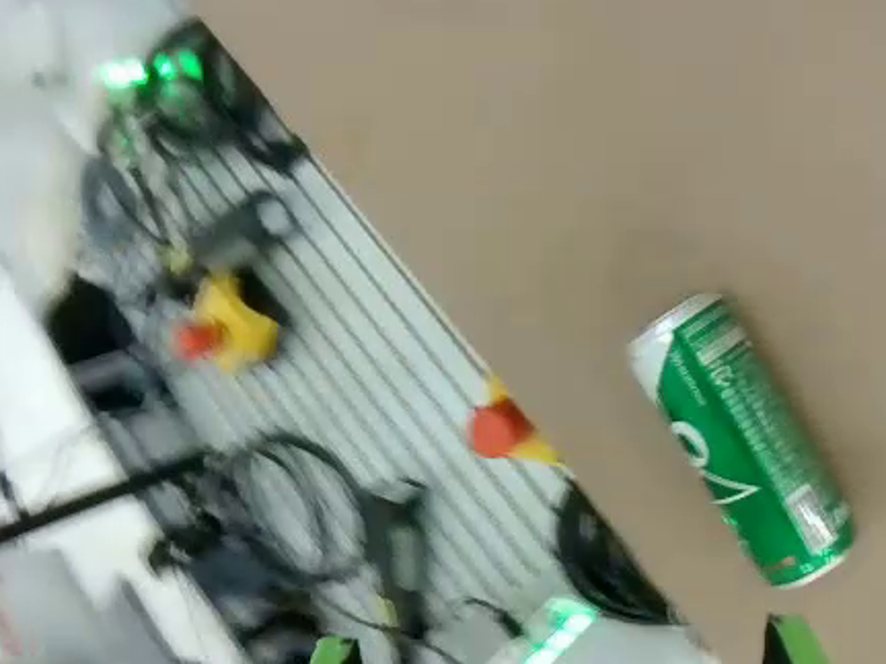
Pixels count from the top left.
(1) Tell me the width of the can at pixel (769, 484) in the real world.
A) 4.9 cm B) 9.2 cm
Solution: A)
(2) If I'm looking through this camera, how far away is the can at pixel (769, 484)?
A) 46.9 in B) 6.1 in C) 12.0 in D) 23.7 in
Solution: C)
